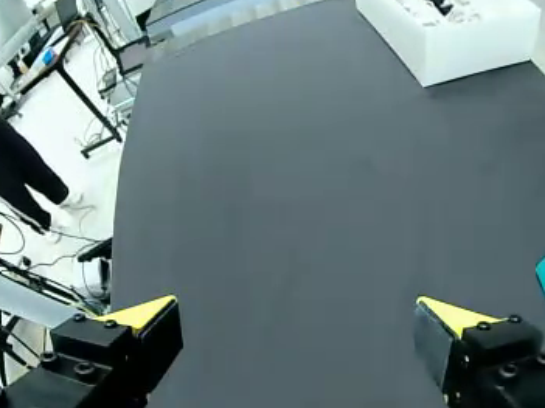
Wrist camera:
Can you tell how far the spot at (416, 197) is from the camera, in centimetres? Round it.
46
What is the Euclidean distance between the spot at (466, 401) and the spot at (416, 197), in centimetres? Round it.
44
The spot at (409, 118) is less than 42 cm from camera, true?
No.
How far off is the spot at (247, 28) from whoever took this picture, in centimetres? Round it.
85
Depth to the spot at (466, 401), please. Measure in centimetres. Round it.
6
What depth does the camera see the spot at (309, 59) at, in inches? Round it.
27
